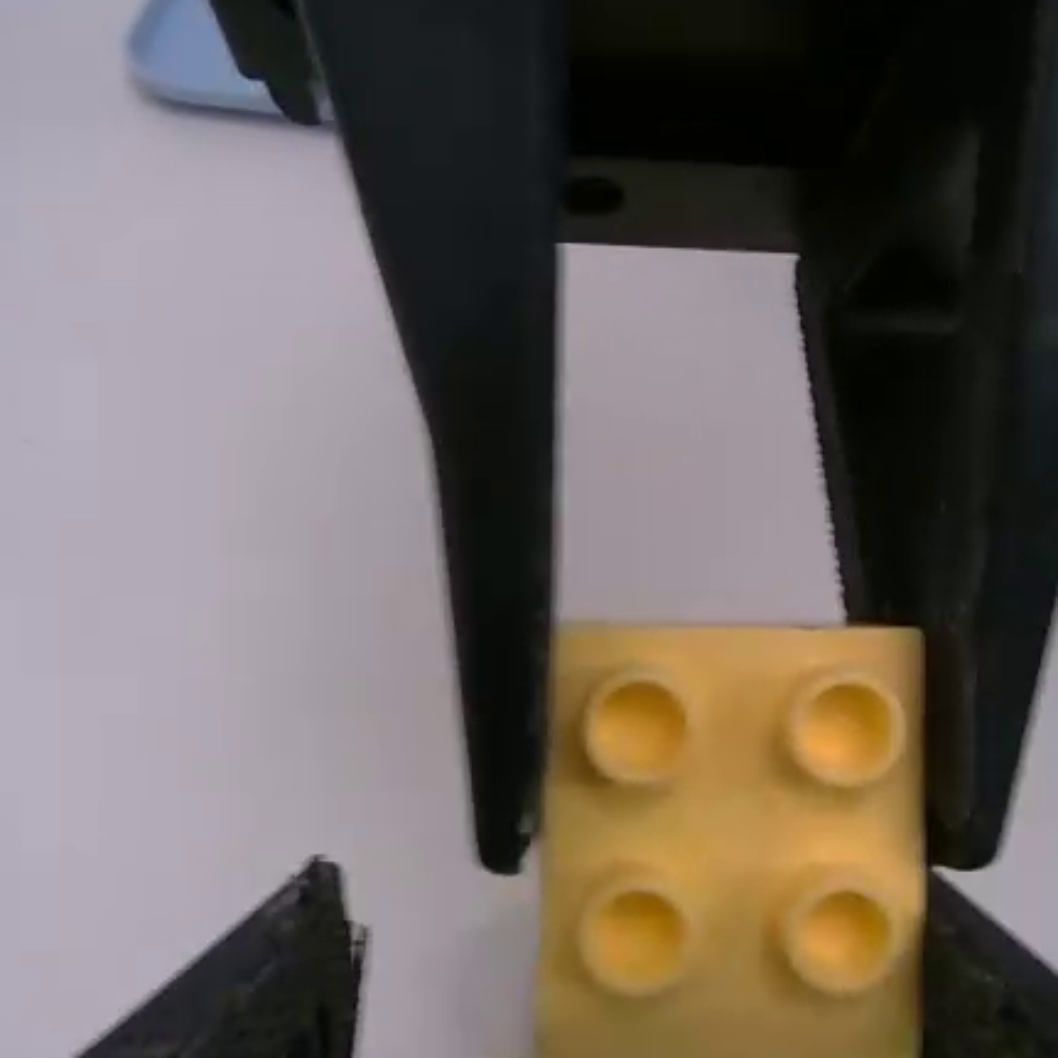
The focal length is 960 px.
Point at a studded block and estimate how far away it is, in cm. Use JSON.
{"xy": [730, 880], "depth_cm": 7.7}
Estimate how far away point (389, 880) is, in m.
0.273
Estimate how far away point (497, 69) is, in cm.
6.2
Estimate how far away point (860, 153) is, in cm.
10.8
